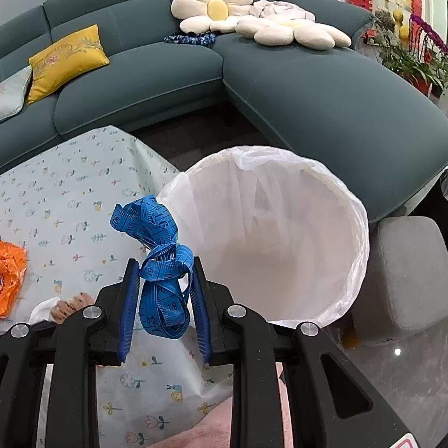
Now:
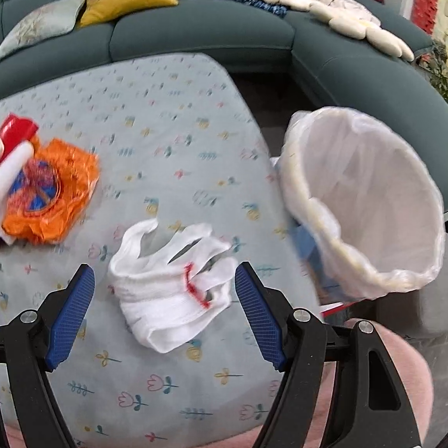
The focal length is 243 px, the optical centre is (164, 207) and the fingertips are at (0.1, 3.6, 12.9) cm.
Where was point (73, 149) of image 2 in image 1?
[9, 246]
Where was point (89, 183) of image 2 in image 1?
[18, 274]
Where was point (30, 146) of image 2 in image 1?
out of view
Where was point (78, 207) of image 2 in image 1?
[14, 291]
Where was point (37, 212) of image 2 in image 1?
out of view
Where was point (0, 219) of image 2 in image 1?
out of view
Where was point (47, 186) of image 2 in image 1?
out of view
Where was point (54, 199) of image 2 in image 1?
[0, 286]
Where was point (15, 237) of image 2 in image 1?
out of view
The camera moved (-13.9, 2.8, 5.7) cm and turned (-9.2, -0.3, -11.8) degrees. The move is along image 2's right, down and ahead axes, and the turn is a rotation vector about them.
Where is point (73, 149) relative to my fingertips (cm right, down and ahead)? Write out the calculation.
Same point in image 1: (9, 246)
Lens distortion: too large to triangulate
Depth ≈ 26.8 cm
Right of the camera ≈ -10.8 cm
Down from the camera ≈ -6.8 cm
From the fingertips = (right, down, depth) − fingertips = (-10.8, -6.8, 26.8) − (0.1, 3.6, 12.9) = (-10.9, -10.4, 13.9) cm
If I closed now, would that point be between the fingertips? no
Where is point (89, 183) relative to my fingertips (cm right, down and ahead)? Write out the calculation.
Same point in image 1: (18, 274)
Lens distortion: too large to triangulate
Depth ≈ 24.2 cm
Right of the camera ≈ -7.8 cm
Down from the camera ≈ -2.5 cm
From the fingertips = (right, down, depth) − fingertips = (-7.8, -2.5, 24.2) − (0.1, 3.6, 12.9) = (-7.9, -6.1, 11.3) cm
If I closed now, would that point be between the fingertips? no
